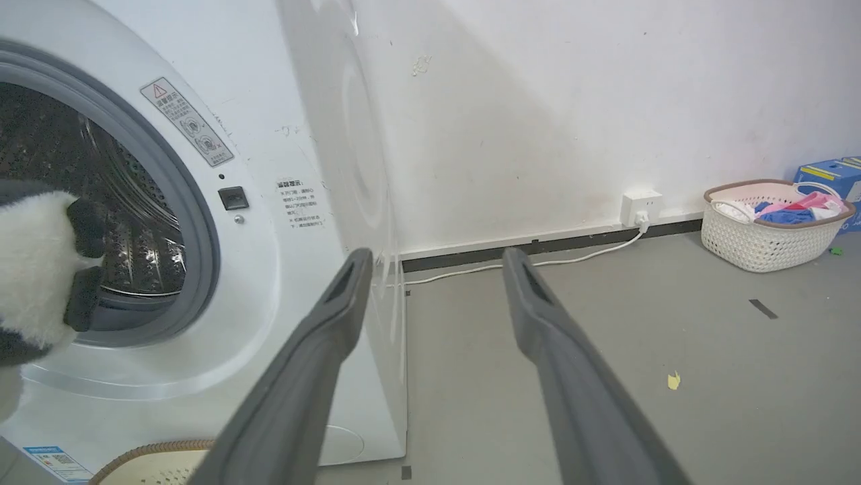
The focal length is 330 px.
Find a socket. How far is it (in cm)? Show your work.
Location: (644, 199)
Edge pixels: (621, 208), (662, 208)
Span in pixels = 662 - 621 = 41 px
Physical span: about 11.6 cm
Distance from the camera = focal length * physical span / span in pixels = 330 * 11.6 / 41 = 93.4 cm
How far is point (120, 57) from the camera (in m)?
0.260
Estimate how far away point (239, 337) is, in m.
0.410
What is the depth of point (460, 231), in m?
0.971
